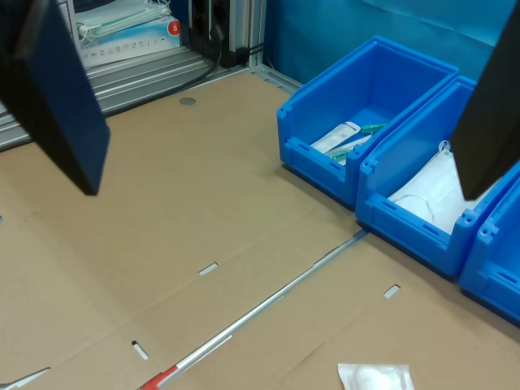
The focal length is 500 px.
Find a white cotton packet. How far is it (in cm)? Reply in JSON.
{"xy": [358, 377], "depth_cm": 50.3}
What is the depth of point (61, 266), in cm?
60.3
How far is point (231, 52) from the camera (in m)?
1.013
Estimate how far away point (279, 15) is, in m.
1.032
